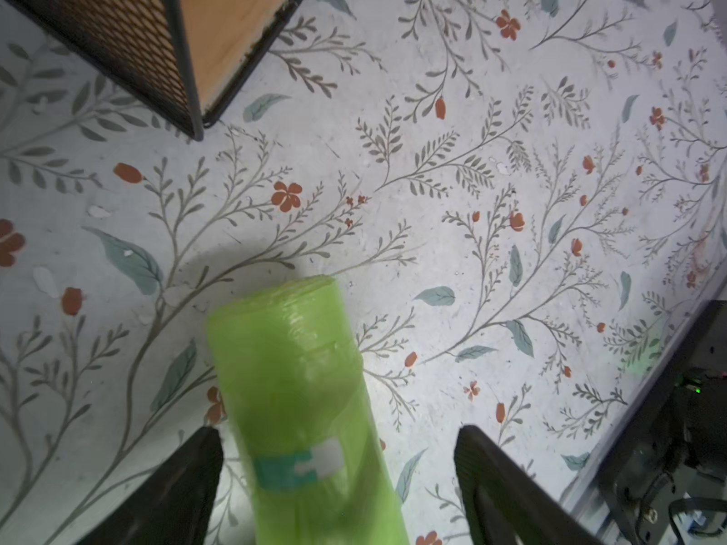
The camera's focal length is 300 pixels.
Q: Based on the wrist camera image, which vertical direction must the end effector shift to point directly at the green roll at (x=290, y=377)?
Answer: Up.
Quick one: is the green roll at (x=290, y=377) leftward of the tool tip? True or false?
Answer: true
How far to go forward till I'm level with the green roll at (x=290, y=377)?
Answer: 0.3 in forward.
